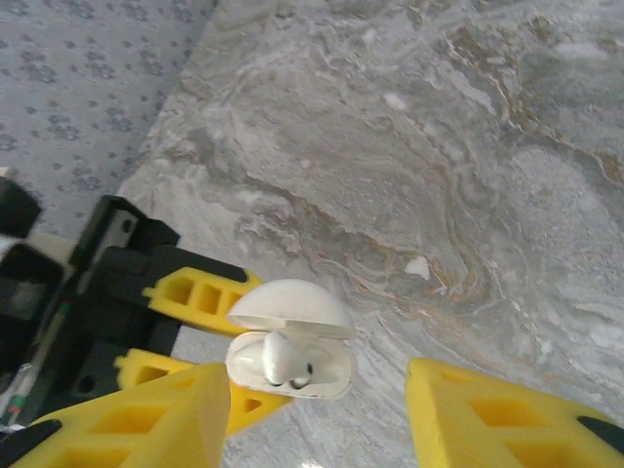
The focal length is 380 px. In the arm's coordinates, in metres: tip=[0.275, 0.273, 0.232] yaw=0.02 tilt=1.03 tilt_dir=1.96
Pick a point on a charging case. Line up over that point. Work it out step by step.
Charging case: at (299, 309)
Where the gripper would land: (478, 407)
Error right in the image ≈ -0.021 m
Error up in the image ≈ 0.026 m
Image right, in the arm's axes = (cos(yaw), sin(yaw)) = (cos(0.02), sin(0.02)) = (1.000, 0.020)
Image up, in the arm's axes = (-sin(yaw), cos(yaw)) = (-0.020, 1.000)
Move = error right × image right + error up × image up = -0.021 × (1.000, 0.020) + 0.026 × (-0.020, 1.000) = (-0.022, 0.026) m
Goal = tip + move = (0.275, 0.273) + (-0.022, 0.026) = (0.253, 0.299) m
Distance to move = √((-0.022)² + 0.026²) = 0.034 m
Lined up before moving (within 0.02 m)? 0.034 ≥ 0.02, so no
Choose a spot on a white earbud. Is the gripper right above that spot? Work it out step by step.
White earbud: at (285, 363)
Where the gripper would land: (478, 407)
Error right in the image ≈ -0.027 m
Error up in the image ≈ 0.009 m
Image right, in the arm's axes = (cos(yaw), sin(yaw)) = (cos(0.02), sin(0.02)) = (1.000, 0.020)
Image up, in the arm's axes = (-sin(yaw), cos(yaw)) = (-0.020, 1.000)
Move = error right × image right + error up × image up = -0.027 × (1.000, 0.020) + 0.009 × (-0.020, 1.000) = (-0.027, 0.008) m
Goal = tip + move = (0.275, 0.273) + (-0.027, 0.008) = (0.248, 0.281) m
Distance to move = √((-0.027)² + 0.008²) = 0.028 m
Lined up (within 0.02 m)? 0.028 ≥ 0.02, so no
